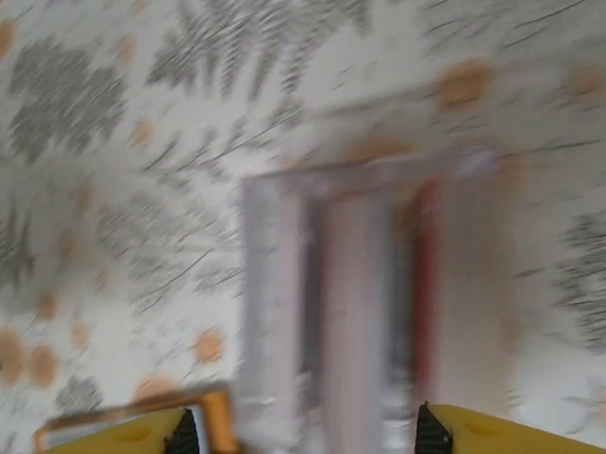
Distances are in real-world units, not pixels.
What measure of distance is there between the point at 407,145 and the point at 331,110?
0.138 feet

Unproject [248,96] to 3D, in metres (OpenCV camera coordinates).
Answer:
(-0.029, -0.068, 0.259)

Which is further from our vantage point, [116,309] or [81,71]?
[81,71]

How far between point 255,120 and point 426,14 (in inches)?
3.74

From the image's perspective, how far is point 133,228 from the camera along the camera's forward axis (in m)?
0.291

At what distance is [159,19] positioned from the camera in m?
0.296

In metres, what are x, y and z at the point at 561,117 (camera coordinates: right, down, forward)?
(0.098, -0.041, 0.187)

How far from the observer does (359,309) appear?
0.482 ft

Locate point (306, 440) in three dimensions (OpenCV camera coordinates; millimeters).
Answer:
(1, 74, 167)

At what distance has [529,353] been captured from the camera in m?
0.184

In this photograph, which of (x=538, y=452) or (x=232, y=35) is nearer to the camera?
(x=538, y=452)

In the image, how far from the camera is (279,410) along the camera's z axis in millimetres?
174

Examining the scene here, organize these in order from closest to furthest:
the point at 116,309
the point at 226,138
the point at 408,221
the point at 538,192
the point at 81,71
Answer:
1. the point at 408,221
2. the point at 538,192
3. the point at 226,138
4. the point at 116,309
5. the point at 81,71

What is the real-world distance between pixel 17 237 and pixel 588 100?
0.354 m

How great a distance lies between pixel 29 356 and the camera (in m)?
0.330

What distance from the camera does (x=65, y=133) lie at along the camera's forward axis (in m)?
0.330

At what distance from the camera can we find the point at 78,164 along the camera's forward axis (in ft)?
1.053

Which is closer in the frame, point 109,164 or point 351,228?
point 351,228

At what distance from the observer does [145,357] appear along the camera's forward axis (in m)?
0.278

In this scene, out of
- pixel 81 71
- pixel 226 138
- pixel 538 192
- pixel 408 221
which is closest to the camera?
pixel 408 221

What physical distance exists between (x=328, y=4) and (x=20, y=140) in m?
0.249

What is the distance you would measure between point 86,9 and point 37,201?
134 mm

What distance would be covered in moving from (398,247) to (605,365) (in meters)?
0.093
